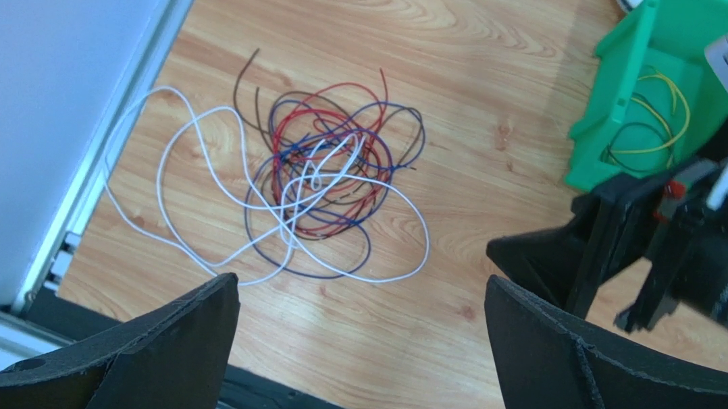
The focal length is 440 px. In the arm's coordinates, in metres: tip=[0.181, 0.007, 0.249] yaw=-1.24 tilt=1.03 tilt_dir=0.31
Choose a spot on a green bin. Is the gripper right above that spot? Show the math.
Green bin: at (695, 7)
Where the gripper would land: (352, 297)
Gap right in the picture ≈ 0.286 m
Gap up in the picture ≈ 0.244 m
Picture right, in the arm's axes = (cos(yaw), sin(yaw)) = (cos(-1.24), sin(-1.24)) = (0.325, -0.946)
Picture up, in the arm's axes = (-sin(yaw), cos(yaw)) = (0.946, 0.325)
Move = gap right · picture right + gap up · picture up = 0.286 · (0.325, -0.946) + 0.244 · (0.946, 0.325) = (0.324, -0.191) m
Target = tip + move = (0.181, 0.007) + (0.324, -0.191) = (0.505, -0.184) m
Distance to move = √(0.324² + (-0.191)²) = 0.376 m
Lined up (within 0.02 m)? 0.376 ≥ 0.02, so no
